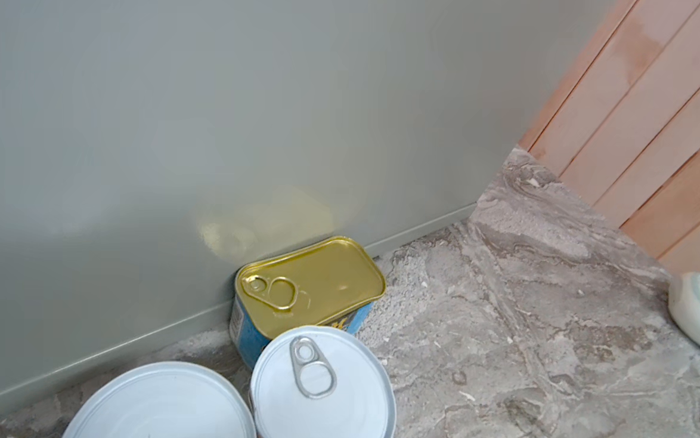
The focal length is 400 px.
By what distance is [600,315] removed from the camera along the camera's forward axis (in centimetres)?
42.4

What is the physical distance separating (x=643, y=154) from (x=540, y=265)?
1.023 feet

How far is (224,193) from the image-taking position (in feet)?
0.640

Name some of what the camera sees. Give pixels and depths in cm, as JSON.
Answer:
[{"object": "pink-labelled can", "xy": [321, 412], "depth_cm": 19.0}]

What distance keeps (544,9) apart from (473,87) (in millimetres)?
60

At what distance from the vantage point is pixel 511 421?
0.968 ft

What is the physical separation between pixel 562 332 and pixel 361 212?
23.9cm

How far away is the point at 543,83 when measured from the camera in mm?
349

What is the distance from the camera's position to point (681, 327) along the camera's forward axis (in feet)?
1.480

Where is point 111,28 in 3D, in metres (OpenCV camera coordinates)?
(-0.072, -0.053, 0.121)

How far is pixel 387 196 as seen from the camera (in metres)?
0.307

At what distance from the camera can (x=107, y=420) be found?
15.5 centimetres

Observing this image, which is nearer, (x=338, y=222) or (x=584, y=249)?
(x=338, y=222)

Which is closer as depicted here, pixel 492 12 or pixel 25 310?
pixel 25 310

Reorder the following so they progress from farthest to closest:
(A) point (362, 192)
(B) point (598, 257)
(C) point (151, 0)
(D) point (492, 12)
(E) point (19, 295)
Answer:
(B) point (598, 257) → (A) point (362, 192) → (D) point (492, 12) → (E) point (19, 295) → (C) point (151, 0)

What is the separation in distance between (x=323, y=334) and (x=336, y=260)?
6.8cm

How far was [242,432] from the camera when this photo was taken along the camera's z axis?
0.561ft

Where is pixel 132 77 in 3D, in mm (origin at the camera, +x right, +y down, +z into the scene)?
(-72, -43, 134)
